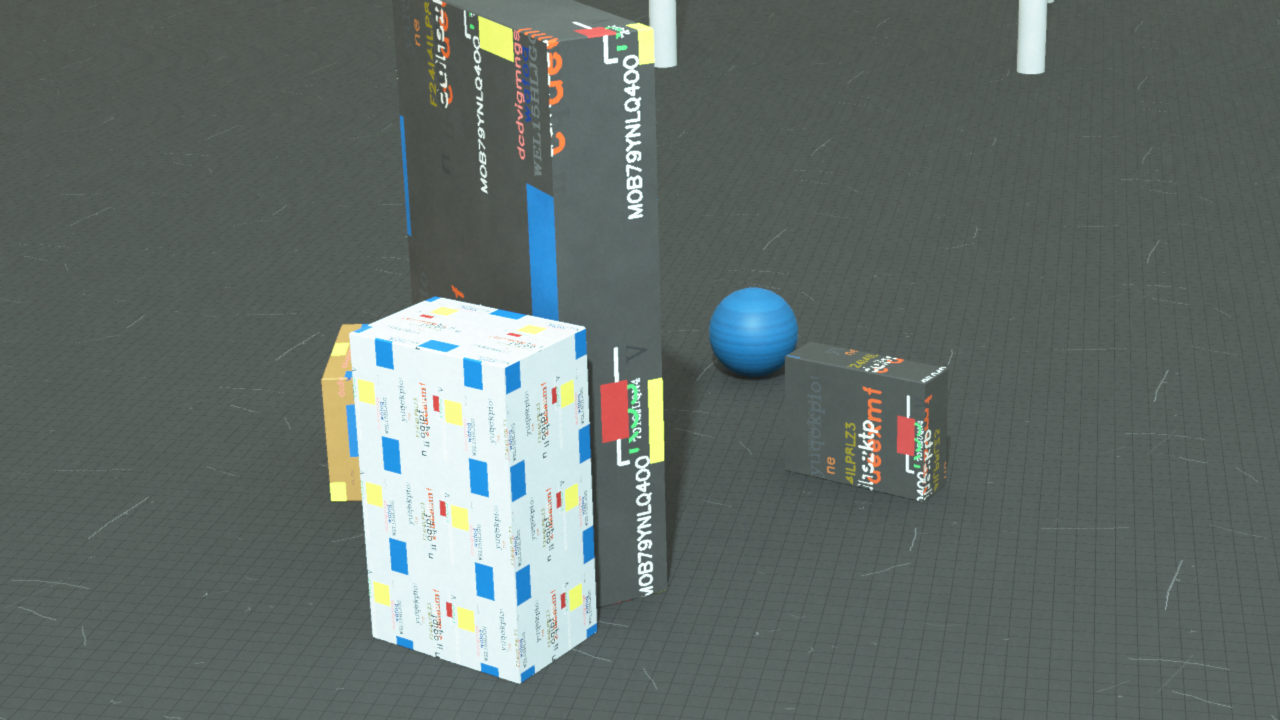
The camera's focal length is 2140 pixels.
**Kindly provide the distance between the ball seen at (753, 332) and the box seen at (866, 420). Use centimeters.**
17.0 cm

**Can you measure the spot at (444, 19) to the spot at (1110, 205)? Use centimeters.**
80.3 cm

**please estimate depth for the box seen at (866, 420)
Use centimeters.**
117.9 cm

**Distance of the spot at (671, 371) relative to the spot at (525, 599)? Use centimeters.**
41.5 cm

